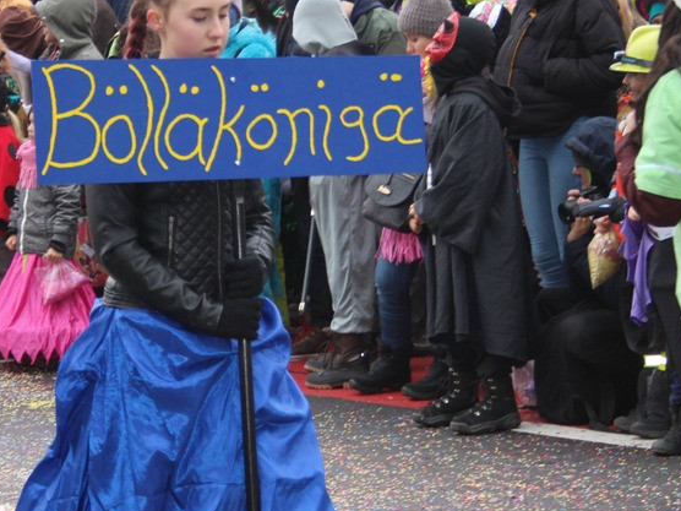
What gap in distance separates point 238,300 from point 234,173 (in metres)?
0.34

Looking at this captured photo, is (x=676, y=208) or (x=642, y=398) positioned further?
(x=642, y=398)

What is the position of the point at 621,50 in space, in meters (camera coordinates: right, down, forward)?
(1.22, -0.89, 7.89)

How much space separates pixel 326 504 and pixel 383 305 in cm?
411

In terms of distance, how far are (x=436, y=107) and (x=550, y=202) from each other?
2.20 ft

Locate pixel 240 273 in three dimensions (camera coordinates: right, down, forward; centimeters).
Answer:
(-25, 5, 447)

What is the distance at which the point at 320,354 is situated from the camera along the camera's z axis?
379 inches

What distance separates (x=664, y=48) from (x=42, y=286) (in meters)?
4.92

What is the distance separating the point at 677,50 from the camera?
519 cm

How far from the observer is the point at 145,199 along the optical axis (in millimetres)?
4531

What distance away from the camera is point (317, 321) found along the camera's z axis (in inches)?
381

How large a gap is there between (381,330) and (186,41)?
14.3 ft

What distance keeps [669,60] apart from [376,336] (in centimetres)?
413

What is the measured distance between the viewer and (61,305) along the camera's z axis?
9424mm

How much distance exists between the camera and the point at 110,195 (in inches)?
175

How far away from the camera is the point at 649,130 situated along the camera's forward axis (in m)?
5.15

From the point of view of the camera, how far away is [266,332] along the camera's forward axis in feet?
14.9

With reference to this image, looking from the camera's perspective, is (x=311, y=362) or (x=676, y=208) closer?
(x=676, y=208)

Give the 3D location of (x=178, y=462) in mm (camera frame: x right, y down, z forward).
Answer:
(-395, 503, 4389)

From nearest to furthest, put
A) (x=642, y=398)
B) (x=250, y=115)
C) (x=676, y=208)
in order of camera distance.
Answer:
(x=250, y=115) < (x=676, y=208) < (x=642, y=398)

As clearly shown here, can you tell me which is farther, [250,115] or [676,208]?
[676,208]

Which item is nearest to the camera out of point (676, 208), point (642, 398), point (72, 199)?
point (676, 208)

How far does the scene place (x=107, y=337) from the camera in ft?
14.7
